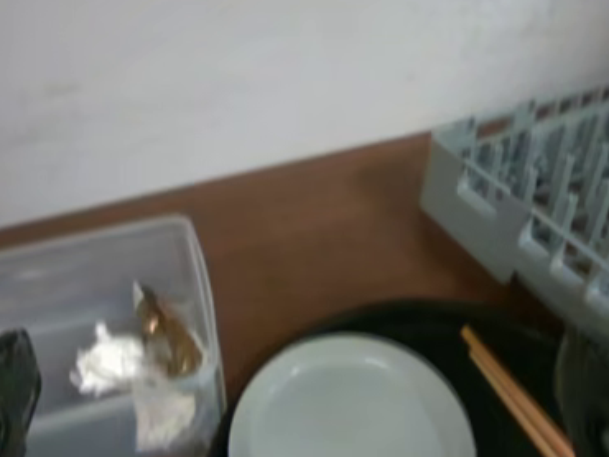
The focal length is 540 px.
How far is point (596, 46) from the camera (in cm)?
85.3
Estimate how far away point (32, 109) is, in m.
0.61
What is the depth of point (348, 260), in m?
0.60
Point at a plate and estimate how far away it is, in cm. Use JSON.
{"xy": [349, 401], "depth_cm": 45.2}
